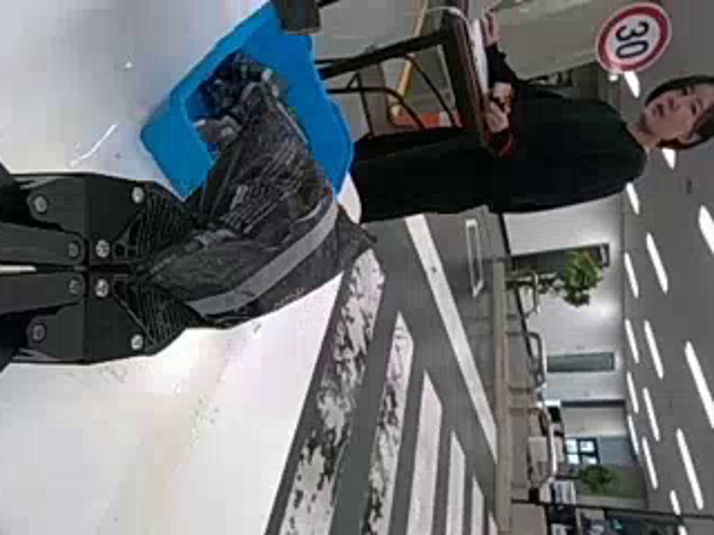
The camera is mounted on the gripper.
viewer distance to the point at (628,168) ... 1.45 m
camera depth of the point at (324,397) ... 2.30 m
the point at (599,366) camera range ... 9.30 m
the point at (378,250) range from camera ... 3.23 m
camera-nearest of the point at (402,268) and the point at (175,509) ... the point at (175,509)
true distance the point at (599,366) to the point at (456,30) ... 9.53 m
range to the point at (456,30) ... 1.21 m
